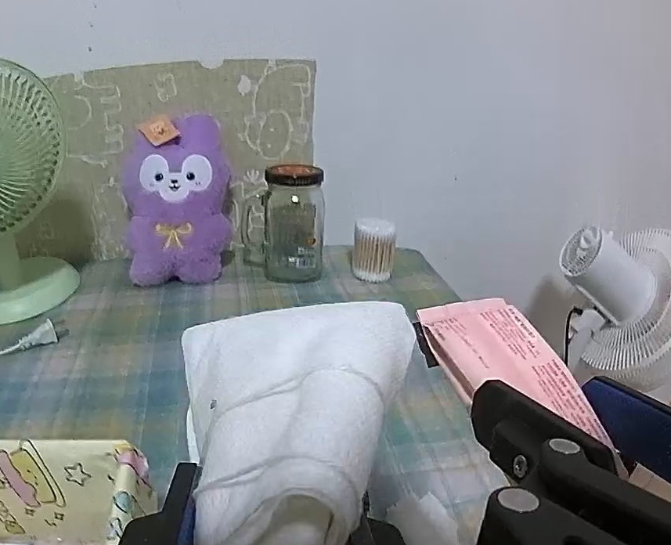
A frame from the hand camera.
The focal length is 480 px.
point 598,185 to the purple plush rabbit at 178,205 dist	28.8 inches.
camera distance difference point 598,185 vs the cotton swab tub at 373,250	7.3 inches.
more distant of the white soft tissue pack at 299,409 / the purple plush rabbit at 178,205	The purple plush rabbit.
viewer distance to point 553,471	3.1 inches.
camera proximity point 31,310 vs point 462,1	Point 31,310.
